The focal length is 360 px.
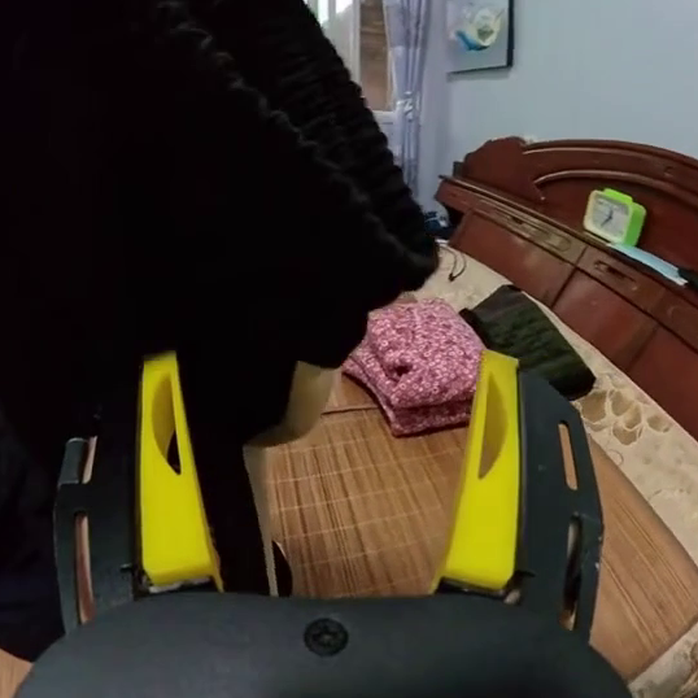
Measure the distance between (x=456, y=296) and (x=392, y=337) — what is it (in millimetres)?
693

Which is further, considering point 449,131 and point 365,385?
point 449,131

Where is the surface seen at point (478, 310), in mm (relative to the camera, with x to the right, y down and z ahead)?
(417, -123, 1138)

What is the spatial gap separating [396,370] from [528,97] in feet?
5.99

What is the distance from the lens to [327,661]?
4.2 centimetres

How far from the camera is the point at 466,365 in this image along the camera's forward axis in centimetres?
73.0

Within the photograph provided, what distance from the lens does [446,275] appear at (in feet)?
4.94

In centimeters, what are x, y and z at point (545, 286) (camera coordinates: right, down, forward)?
(71.1, -22.6, 120.6)

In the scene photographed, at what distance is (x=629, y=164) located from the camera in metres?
0.98

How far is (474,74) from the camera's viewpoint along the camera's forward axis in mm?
1902

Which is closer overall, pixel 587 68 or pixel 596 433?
pixel 596 433

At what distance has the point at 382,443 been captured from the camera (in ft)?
2.45

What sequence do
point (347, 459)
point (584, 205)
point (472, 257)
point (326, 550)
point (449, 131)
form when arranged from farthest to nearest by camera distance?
1. point (449, 131)
2. point (472, 257)
3. point (584, 205)
4. point (347, 459)
5. point (326, 550)

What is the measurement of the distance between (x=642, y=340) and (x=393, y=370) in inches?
30.20

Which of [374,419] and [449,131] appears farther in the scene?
[449,131]

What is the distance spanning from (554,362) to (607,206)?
0.63m

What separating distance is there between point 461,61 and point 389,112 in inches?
25.54

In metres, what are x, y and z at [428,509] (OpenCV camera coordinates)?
(0.147, 0.289, 0.619)

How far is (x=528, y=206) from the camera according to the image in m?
1.38

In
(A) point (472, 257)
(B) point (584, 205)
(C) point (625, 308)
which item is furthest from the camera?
(A) point (472, 257)

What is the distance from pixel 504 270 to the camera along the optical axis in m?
1.40

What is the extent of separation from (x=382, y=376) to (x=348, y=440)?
149 millimetres

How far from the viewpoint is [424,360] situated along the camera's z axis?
0.71 m
